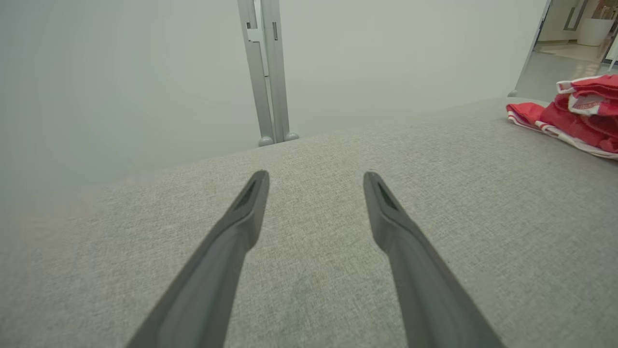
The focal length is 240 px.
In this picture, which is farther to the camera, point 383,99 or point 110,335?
point 383,99

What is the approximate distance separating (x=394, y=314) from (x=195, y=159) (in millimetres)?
573

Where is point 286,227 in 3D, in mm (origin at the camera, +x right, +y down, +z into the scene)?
(-18, 47, 184)

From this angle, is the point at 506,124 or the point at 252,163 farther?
the point at 506,124

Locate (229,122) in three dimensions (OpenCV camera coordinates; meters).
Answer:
(-0.195, -0.109, 0.576)

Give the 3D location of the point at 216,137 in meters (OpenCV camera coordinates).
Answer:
(-0.229, -0.072, 0.583)

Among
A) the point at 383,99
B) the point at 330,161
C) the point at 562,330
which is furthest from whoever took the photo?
the point at 383,99

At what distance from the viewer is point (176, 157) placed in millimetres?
569

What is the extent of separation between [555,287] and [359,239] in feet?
0.402

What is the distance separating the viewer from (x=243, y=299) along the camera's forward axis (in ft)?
0.455

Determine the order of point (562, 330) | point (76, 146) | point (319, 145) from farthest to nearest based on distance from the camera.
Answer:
point (76, 146), point (319, 145), point (562, 330)

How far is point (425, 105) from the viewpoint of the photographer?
0.773 meters

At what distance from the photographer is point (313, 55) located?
56.2 cm

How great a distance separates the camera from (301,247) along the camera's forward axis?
16.8 centimetres

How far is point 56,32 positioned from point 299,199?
0.533 m

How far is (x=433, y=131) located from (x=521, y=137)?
4.32 inches

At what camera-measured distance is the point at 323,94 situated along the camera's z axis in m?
0.622

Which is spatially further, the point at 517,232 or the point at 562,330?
the point at 517,232

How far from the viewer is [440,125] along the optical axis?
0.347 metres

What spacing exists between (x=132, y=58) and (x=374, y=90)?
22.70 inches

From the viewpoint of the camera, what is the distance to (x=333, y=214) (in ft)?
0.633

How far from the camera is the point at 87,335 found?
123 millimetres

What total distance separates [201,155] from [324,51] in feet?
1.302
